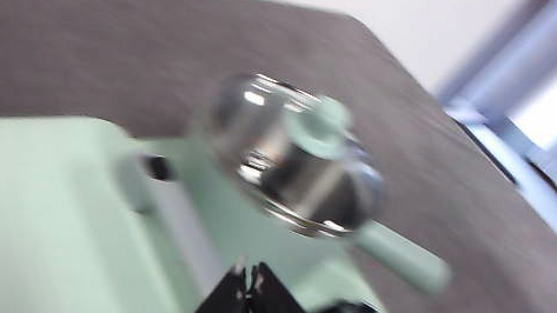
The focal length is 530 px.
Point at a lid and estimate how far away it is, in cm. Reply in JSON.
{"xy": [280, 140], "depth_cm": 38.7}
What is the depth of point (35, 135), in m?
0.365
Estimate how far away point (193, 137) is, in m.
0.388
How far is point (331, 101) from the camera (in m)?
0.387
